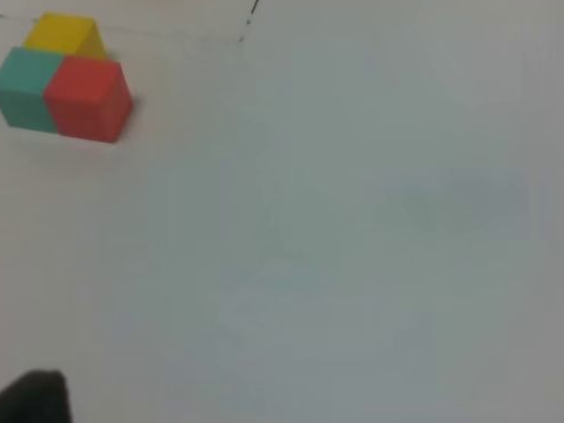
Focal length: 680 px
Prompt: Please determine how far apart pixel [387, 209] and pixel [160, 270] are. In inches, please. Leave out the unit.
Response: 5.6

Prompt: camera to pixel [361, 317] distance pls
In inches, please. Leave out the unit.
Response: 14.7

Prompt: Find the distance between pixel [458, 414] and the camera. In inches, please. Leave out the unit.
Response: 13.3

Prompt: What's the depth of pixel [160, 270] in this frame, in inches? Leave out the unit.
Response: 15.6

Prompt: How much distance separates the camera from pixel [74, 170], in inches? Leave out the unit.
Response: 17.6

